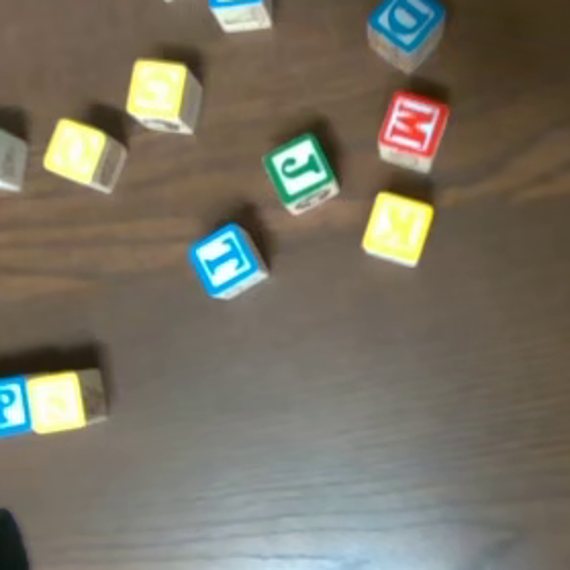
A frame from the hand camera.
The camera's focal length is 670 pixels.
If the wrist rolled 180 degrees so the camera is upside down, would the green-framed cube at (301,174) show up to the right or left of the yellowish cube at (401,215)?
right
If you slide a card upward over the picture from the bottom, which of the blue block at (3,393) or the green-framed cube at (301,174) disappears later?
the green-framed cube
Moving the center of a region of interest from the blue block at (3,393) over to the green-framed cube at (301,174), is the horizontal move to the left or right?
right
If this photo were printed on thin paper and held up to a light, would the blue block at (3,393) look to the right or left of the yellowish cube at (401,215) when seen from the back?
right
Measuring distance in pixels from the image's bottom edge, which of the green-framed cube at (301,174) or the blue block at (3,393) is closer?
the blue block
